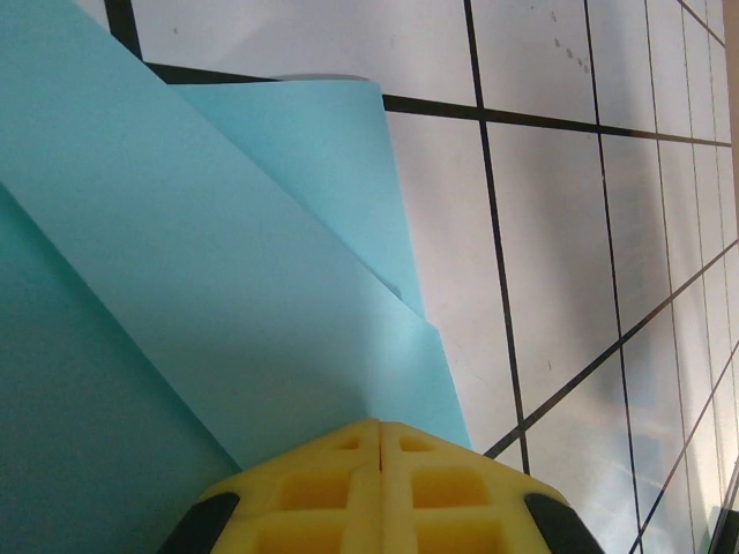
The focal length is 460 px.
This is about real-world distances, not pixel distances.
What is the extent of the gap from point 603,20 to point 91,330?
0.822 feet

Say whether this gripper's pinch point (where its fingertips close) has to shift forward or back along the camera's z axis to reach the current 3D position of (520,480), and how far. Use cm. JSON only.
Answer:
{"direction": "back", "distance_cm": 2.6}

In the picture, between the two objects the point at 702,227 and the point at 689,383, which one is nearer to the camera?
the point at 689,383

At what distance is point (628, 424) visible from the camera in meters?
0.221

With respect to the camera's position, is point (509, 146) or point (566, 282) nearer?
point (509, 146)

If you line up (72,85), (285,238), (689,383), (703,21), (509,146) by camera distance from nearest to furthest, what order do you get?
1. (72,85)
2. (285,238)
3. (509,146)
4. (689,383)
5. (703,21)

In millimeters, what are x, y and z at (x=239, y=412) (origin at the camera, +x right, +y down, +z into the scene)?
(-22, 23, 80)

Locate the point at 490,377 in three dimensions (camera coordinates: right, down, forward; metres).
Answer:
(0.037, 0.029, 0.136)

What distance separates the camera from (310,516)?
2.35 inches

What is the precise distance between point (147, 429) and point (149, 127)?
0.153ft

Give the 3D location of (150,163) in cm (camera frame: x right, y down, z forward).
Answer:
(-3.4, -1.8, 7.1)

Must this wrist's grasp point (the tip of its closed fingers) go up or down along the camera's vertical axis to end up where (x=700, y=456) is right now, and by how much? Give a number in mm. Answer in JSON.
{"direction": "down", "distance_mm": 94}

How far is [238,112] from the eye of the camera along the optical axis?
0.267 ft

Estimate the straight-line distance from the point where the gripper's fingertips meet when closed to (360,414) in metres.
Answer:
0.008

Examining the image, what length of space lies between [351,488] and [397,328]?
1.82 inches

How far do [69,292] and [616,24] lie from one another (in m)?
0.267

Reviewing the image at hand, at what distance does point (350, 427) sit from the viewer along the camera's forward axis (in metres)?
0.087

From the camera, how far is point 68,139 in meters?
0.063

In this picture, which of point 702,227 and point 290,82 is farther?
point 702,227

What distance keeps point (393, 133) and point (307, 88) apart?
26 mm

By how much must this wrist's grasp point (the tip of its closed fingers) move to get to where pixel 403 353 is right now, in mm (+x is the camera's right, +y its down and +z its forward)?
(7, -17, 15)

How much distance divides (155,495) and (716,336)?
0.454 m

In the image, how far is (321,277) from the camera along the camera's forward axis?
93 mm

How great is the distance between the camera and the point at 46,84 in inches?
2.42

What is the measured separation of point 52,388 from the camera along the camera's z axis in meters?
0.061

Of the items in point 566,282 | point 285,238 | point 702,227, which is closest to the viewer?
point 285,238

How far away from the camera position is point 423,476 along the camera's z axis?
72mm
